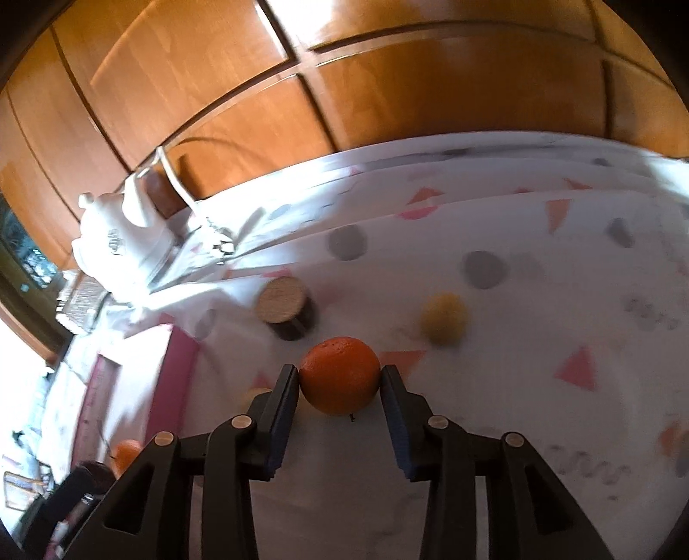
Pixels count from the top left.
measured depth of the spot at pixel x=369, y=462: 4.3 in
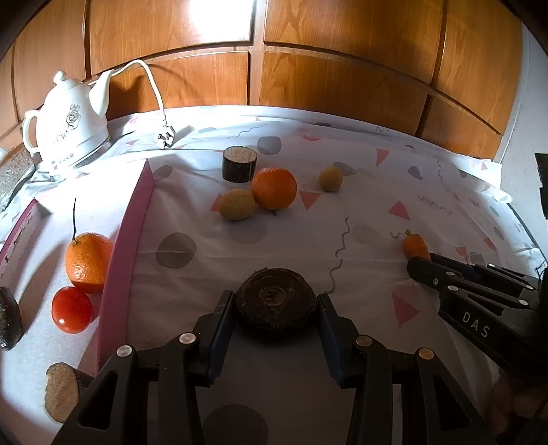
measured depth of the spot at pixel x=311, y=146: 10.5 in
